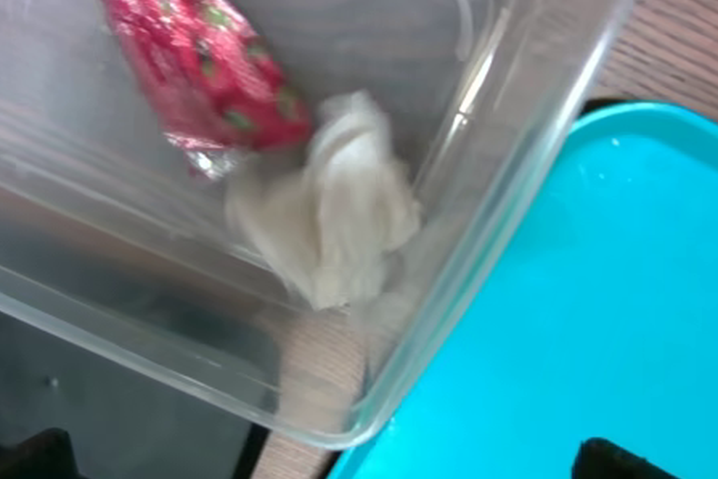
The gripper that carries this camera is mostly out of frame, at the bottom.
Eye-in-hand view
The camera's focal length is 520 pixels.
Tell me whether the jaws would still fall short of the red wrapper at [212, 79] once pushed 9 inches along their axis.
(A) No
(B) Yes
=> A
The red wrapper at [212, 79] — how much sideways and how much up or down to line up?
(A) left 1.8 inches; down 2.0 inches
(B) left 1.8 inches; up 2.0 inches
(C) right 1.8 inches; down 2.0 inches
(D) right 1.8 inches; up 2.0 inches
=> B
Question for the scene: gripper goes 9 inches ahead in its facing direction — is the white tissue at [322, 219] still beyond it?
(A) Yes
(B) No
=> B
